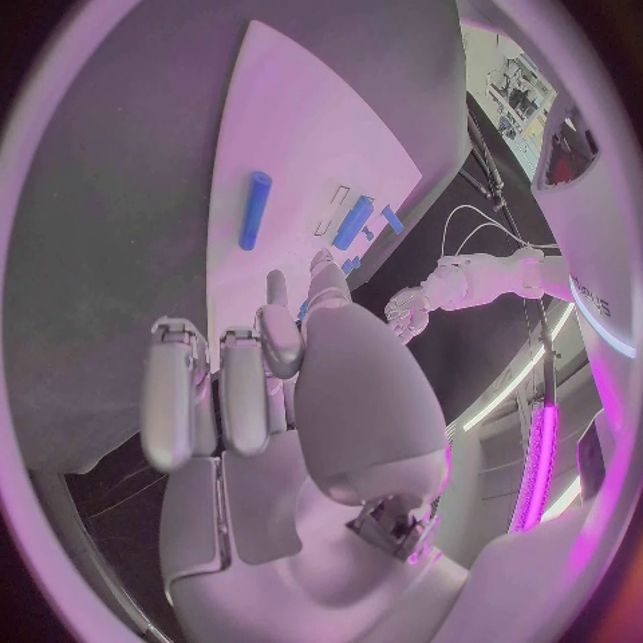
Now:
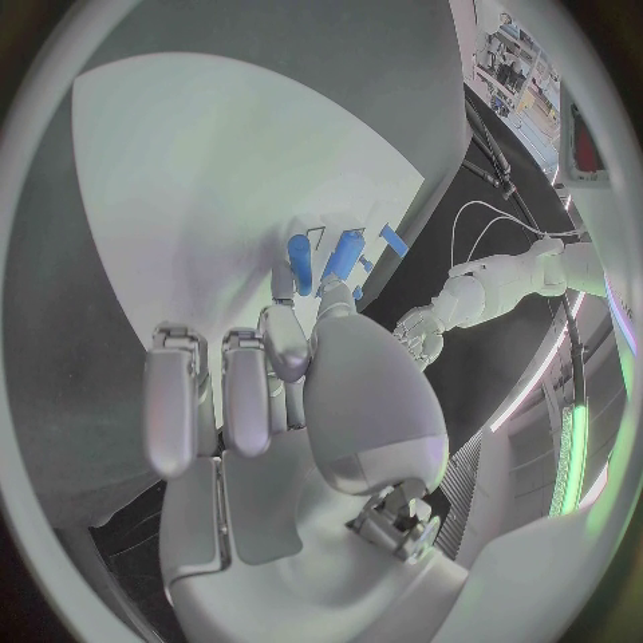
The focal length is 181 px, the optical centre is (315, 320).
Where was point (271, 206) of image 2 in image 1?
[323, 165]
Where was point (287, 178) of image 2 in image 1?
[336, 150]
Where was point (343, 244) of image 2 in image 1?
[359, 205]
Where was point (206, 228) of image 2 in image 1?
[288, 164]
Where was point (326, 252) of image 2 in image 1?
[346, 208]
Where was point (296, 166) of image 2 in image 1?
[342, 144]
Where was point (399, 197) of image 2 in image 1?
[401, 184]
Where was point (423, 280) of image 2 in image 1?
[414, 267]
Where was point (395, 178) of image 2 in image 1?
[400, 168]
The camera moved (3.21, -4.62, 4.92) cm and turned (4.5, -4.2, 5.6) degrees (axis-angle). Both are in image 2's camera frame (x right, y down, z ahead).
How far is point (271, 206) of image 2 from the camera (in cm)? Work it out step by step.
In image 1: (323, 165)
Lens distortion: too large to triangulate
Depth by eye ≈ 9.4 cm
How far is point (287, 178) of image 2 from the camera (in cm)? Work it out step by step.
In image 1: (336, 150)
Lens distortion: too large to triangulate
Depth by eye ≈ 8.8 cm
